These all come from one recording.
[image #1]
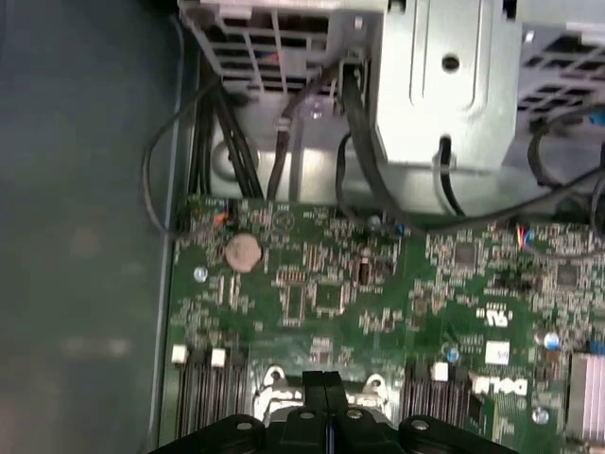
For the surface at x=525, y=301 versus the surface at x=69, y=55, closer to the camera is the surface at x=69, y=55.
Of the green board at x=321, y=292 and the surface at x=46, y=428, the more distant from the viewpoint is the green board at x=321, y=292.
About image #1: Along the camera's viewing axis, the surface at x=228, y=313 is 20.9 cm out.
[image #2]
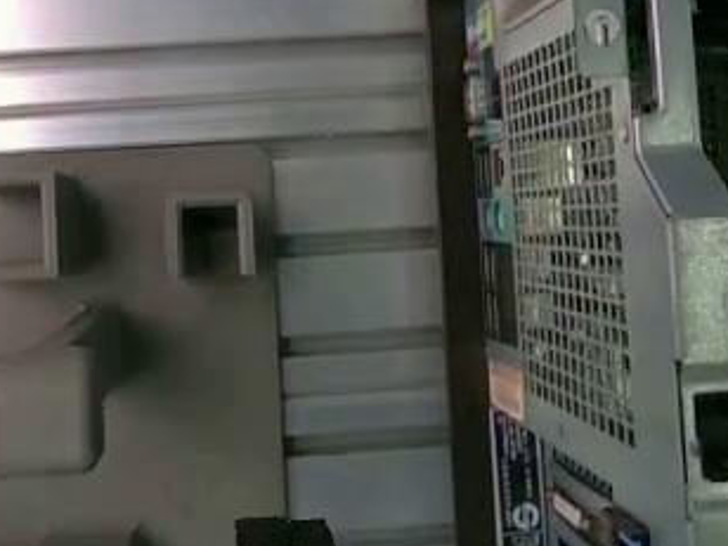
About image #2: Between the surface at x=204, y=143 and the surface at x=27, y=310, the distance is 9.6 cm.
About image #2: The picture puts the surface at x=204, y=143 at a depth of 37.0 cm.
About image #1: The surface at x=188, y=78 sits 20.9 cm from the camera.
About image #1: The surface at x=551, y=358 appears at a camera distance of 20.4 cm.
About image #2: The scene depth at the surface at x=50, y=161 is 35.6 cm.
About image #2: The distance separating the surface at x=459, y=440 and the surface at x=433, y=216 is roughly 8.8 cm.
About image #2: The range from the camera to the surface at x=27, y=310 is 35.5 cm.
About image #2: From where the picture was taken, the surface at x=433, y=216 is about 38.6 cm away.
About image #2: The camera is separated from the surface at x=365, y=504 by 38.7 cm.
